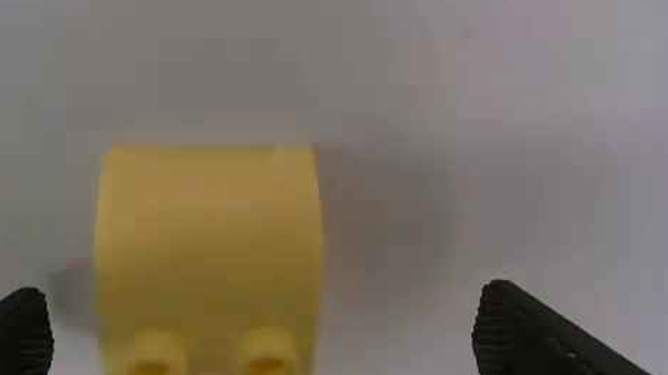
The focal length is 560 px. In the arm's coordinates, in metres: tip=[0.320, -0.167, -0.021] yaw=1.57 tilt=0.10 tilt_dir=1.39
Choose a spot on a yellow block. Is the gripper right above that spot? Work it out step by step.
Yellow block: pixel (209, 239)
Spot straight below the gripper: (265, 316)
Gap right in the image ≈ -0.008 m
Gap up in the image ≈ 0.023 m
Image right, in the arm's axes = (cos(yaw), sin(yaw)) = (cos(1.57), sin(1.57)) = (0.001, 1.000)
Image up, in the arm's axes = (-sin(yaw), cos(yaw)) = (-1.000, 0.001)
Move = gap right * image right + gap up * image up = -0.008 * (0.001, 1.000) + 0.023 * (-1.000, 0.001) = (-0.023, -0.008) m
New position = tip + move = (0.320, -0.167) + (-0.023, -0.008) = (0.297, -0.175) m
Distance to move = sqrt((-0.023)^2 + (-0.008)^2) = 0.024 m
Lined up (within 0.02 m)? 0.024 >= 0.02, so no
